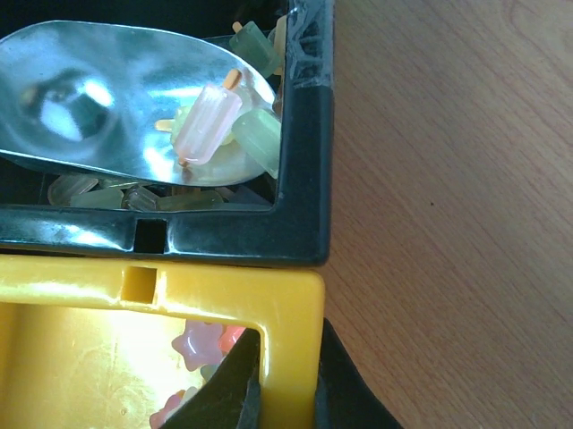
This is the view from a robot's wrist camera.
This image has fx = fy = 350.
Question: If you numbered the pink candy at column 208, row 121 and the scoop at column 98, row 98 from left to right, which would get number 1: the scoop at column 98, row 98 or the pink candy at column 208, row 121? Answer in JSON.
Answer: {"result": "the scoop"}

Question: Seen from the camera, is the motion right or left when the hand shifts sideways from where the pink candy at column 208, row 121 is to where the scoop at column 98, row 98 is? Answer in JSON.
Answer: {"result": "left"}

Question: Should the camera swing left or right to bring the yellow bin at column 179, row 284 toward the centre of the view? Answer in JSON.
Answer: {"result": "left"}

